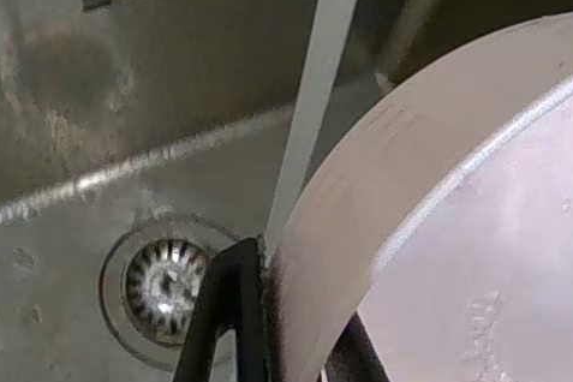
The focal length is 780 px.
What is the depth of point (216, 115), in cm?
58.9
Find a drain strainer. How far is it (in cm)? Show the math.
Location: (162, 254)
Opposite edges: (124, 346), (185, 218)
Span in the image = √((185 - 124)² + (346 - 218)²) = 142 px
Physical span ≈ 10.7 cm
Depth = focal length × physical span / span in the image = 780 × 10.7 / 142 = 58.8 cm
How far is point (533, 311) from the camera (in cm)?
17.4
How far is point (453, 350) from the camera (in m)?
0.176
